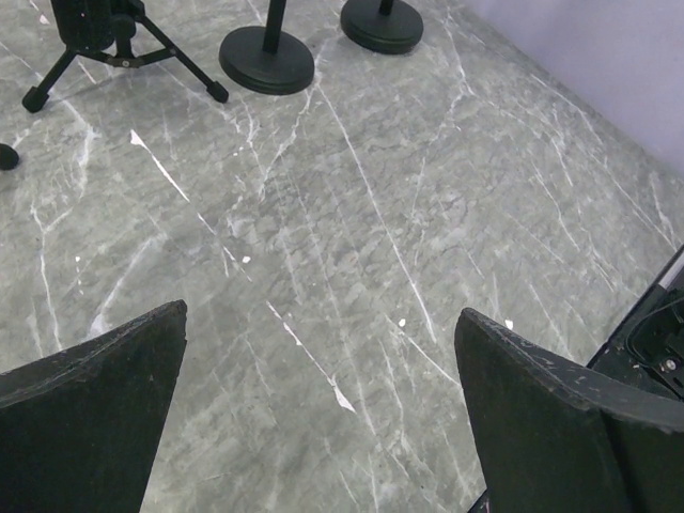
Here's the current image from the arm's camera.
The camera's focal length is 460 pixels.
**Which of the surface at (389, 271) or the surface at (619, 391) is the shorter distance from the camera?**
the surface at (619, 391)

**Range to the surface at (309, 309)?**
37.9 cm

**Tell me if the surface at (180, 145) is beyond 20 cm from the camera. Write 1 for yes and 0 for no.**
1

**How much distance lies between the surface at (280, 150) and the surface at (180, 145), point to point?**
9.7 cm

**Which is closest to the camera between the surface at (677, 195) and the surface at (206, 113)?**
the surface at (206, 113)

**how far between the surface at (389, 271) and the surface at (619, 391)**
34.0 cm

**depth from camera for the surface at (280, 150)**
47.0 cm

